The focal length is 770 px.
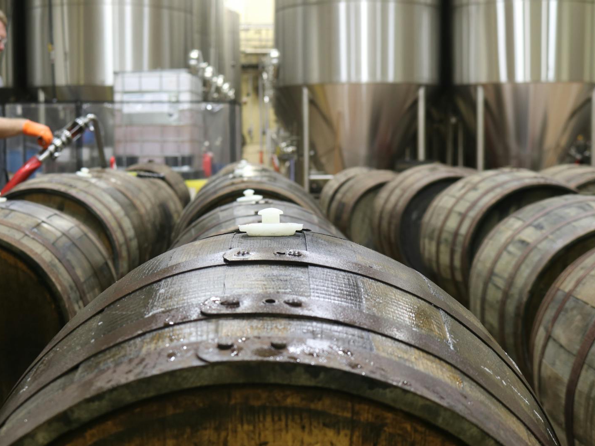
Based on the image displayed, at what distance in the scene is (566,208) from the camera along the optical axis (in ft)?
13.3

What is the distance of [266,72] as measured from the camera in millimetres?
19553

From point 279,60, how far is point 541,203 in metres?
11.6

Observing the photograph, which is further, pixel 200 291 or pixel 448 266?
pixel 448 266

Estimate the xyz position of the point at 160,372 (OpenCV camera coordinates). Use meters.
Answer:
(-0.22, 0.24, 1.22)

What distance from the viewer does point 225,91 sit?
944 inches

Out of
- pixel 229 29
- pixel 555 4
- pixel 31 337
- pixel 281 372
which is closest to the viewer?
pixel 281 372

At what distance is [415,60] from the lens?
14.5m

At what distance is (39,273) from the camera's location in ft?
9.93

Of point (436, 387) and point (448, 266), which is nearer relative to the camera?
point (436, 387)

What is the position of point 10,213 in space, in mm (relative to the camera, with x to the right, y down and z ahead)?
(-1233, -41, 3308)

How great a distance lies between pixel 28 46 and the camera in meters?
16.9

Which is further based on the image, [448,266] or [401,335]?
[448,266]

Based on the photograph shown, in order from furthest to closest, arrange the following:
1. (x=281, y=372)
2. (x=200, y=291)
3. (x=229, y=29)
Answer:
(x=229, y=29)
(x=200, y=291)
(x=281, y=372)

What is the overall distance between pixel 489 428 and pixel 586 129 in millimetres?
14558

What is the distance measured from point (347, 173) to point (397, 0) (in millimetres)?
4996

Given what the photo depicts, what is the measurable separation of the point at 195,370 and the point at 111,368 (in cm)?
17

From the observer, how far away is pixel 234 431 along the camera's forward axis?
1288 millimetres

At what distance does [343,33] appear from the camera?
14155mm

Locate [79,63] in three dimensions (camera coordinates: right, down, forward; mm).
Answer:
(-4580, -3358, 16197)

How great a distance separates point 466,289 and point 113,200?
2526mm

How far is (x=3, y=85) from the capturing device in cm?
1670

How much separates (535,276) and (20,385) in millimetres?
2792
